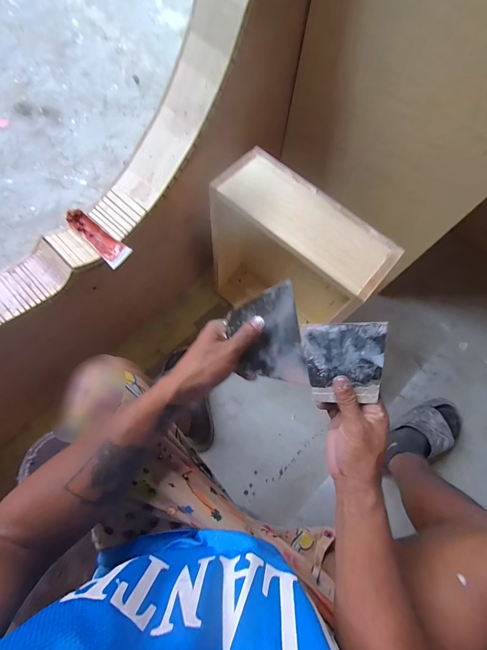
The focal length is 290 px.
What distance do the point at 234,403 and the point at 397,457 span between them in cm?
43.3

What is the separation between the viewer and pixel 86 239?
0.594 m

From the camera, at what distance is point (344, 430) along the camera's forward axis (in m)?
0.336

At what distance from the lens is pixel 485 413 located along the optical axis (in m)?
0.863

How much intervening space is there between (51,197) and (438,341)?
4.815 ft

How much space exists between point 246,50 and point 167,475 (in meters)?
0.706

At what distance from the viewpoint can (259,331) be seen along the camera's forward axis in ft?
1.203

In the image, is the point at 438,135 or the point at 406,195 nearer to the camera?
the point at 438,135

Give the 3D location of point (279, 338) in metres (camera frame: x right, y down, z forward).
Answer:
(0.048, 0.018, 0.387)

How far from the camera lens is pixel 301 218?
53.1 cm

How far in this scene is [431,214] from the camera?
633mm

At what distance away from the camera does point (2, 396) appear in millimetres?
658

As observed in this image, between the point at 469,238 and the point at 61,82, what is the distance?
1796 millimetres

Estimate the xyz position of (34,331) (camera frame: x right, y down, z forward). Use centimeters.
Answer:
(-43.2, 1.3, 59.3)

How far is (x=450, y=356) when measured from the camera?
92.7 centimetres

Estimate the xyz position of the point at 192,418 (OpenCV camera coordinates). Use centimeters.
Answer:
(-11.9, 21.9, 67.7)

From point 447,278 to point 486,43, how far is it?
2.445 feet

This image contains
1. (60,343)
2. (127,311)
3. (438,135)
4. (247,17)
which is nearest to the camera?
(247,17)

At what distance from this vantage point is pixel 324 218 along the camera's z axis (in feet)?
1.736

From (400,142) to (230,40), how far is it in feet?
1.251

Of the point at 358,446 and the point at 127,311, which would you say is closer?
the point at 358,446

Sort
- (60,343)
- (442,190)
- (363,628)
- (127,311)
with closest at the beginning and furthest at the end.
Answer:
1. (363,628)
2. (442,190)
3. (60,343)
4. (127,311)

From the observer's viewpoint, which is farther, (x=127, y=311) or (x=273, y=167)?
(x=127, y=311)
